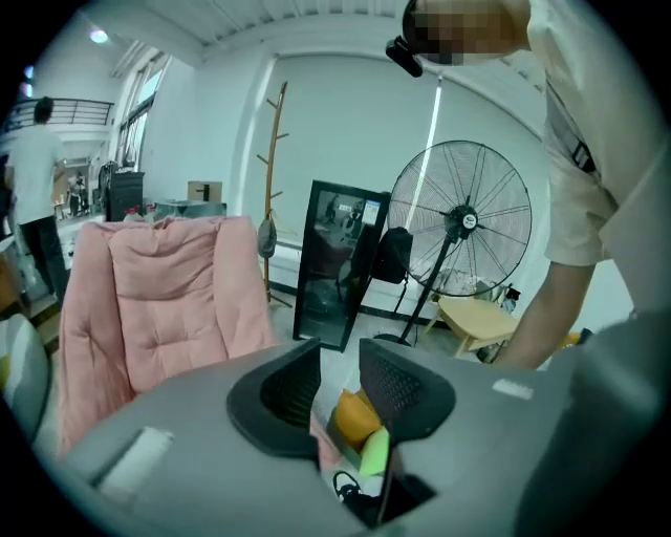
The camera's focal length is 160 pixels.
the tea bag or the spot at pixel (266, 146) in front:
not in this picture
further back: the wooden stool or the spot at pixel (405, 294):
the spot at pixel (405, 294)
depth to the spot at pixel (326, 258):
0.836 metres
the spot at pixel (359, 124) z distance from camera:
1.131 metres
